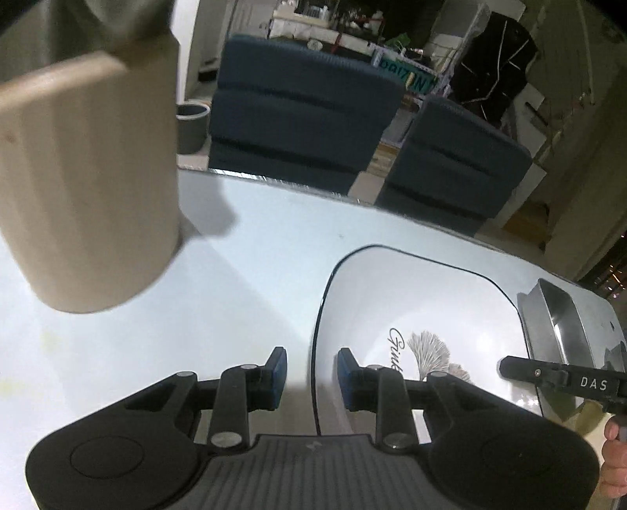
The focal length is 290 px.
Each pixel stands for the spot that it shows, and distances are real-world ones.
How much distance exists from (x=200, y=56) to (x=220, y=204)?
181.3cm

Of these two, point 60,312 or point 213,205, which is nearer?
point 60,312

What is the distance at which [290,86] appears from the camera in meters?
0.503

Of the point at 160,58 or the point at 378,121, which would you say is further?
the point at 378,121

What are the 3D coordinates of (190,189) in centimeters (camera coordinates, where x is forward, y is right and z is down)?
(26.0, -12.0, -9.6)

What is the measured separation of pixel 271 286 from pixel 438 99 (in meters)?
0.608

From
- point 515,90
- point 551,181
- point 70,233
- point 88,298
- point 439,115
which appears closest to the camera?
point 70,233

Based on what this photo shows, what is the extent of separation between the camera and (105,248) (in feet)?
0.451

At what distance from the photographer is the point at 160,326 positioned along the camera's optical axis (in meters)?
0.179

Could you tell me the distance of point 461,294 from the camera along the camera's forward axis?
0.675 ft

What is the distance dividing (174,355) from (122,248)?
7.5 centimetres

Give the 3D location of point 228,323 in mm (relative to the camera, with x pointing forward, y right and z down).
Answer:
(196, -58, 25)

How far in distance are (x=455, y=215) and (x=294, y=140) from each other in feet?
1.632

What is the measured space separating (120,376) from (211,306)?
0.268 ft

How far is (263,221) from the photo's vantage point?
261mm

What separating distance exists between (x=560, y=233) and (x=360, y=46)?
232.0 centimetres

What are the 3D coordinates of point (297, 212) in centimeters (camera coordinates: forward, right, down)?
(28.1, -1.5, -7.2)

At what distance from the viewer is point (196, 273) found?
21.1 cm

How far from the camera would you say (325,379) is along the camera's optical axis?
146mm

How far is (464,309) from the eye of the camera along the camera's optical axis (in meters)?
0.206

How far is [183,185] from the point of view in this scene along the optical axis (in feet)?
0.855

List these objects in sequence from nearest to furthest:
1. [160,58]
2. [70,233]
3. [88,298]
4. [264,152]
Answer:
[160,58], [70,233], [88,298], [264,152]

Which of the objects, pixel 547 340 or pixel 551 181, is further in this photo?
pixel 551 181
